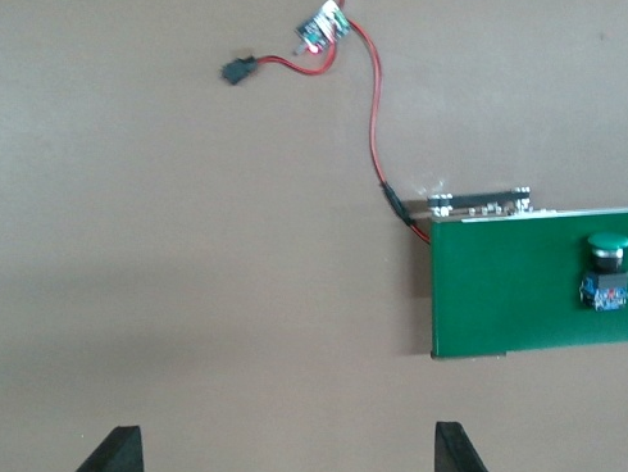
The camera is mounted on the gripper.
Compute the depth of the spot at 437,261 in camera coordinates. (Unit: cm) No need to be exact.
52 cm

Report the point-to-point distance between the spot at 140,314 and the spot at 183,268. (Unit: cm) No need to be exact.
8 cm

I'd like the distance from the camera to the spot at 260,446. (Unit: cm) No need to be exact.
62 cm

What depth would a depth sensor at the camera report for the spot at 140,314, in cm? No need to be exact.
59 cm

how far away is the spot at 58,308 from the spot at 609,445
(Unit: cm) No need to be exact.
72 cm

